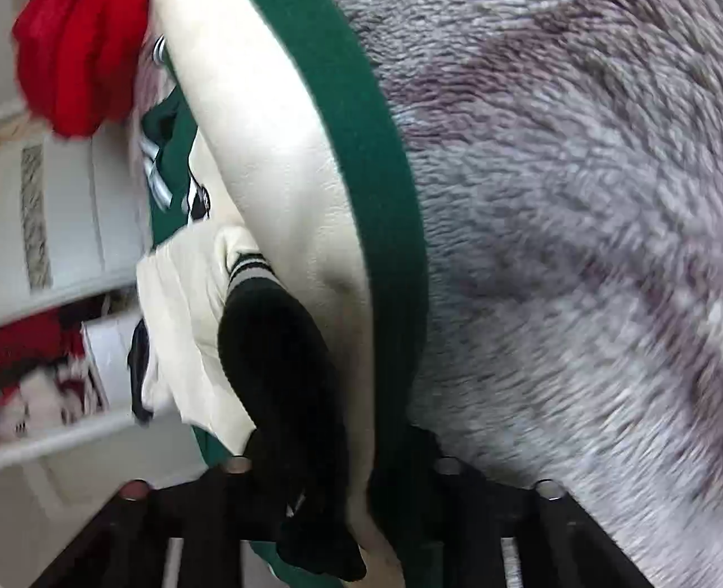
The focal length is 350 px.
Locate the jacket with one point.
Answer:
[377,222]

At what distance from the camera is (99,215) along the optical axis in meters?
1.350

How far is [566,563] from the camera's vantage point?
0.043 m

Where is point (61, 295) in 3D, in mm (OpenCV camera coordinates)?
(-1434, -14, 1184)

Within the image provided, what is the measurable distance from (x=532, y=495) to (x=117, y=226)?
1.896 metres

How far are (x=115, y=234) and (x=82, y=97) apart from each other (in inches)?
42.05

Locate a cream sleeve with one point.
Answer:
(276, 144)

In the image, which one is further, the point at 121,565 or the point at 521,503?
the point at 521,503

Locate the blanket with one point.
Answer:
(595,267)

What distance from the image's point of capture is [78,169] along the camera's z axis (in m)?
1.282

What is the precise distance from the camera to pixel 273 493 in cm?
7.4

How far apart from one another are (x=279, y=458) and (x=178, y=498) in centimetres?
2.9

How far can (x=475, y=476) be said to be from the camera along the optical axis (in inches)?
2.85

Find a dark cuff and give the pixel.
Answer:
[282, 373]

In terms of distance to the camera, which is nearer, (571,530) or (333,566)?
(571,530)

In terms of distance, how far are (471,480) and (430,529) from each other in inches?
0.61

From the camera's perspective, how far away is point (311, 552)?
3.04 inches

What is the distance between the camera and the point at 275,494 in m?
0.074

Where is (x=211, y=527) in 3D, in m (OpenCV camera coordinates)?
(-0.030, 0.048, 0.054)

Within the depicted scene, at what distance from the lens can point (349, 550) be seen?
0.079 metres
